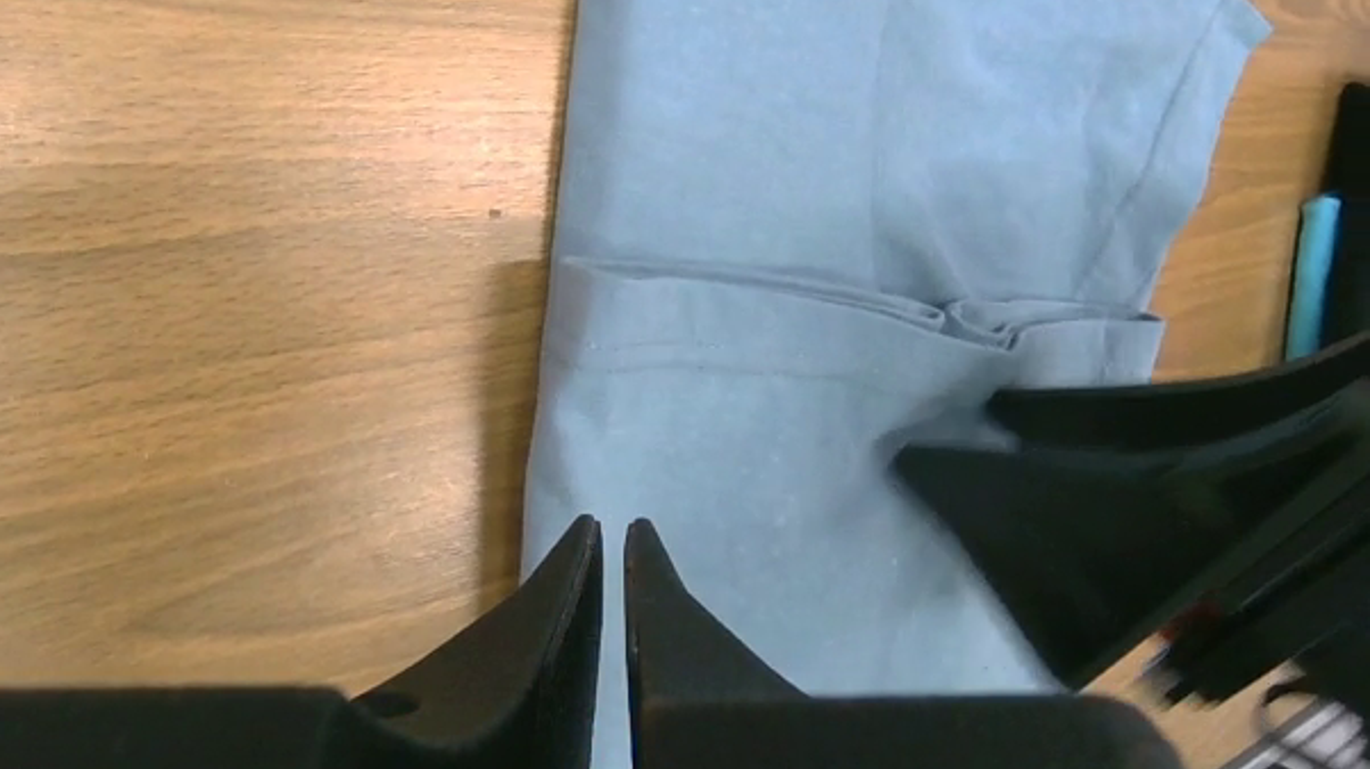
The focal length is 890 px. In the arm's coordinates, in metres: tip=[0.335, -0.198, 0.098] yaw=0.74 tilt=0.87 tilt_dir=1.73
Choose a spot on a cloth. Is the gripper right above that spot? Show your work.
Cloth: pixel (893, 114)
Going straight down, the gripper lands at: (439, 448)
Error right in the picture ≈ 0.141 m
Error up in the picture ≈ 0.088 m
Picture right, in the arm's axes = (cos(yaw), sin(yaw)) = (cos(0.74), sin(0.74)) = (0.738, 0.674)
Picture up, in the arm's axes = (-sin(yaw), cos(yaw)) = (-0.674, 0.738)
Move = error right × picture right + error up × picture up = 0.141 × (0.738, 0.674) + 0.088 × (-0.674, 0.738) = (0.045, 0.160) m
Goal = tip + move = (0.335, -0.198) + (0.045, 0.160) = (0.380, -0.038) m
Length of the move = √(0.045² + 0.160²) = 0.166 m
Lined up (within 0.02 m)? 0.166 ≥ 0.02, so no
